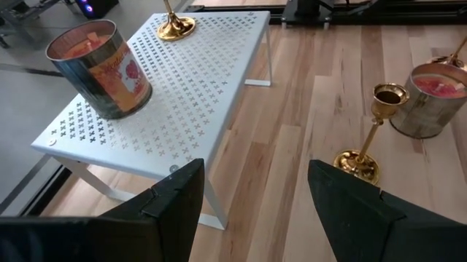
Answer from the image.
depth reading for the candle jar at pixel (90, 54) (m) = 0.22
pre-approach fingertip alignment for the candle jar at pixel (90, 54) (m) = left by 0.15 and up by 0.05
fingertips → the gold holder at pixel (352, 160) (m) = 0.30
